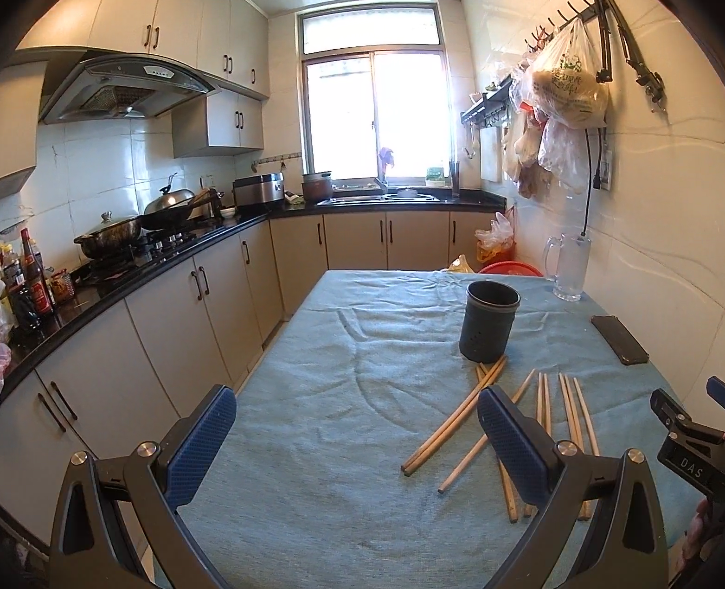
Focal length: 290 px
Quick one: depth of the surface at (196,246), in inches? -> 40.4
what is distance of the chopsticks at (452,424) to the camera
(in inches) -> 11.1
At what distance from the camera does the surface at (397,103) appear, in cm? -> 183.8
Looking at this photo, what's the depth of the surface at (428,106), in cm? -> 181.6
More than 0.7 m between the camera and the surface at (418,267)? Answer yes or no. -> yes
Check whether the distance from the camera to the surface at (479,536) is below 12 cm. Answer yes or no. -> no
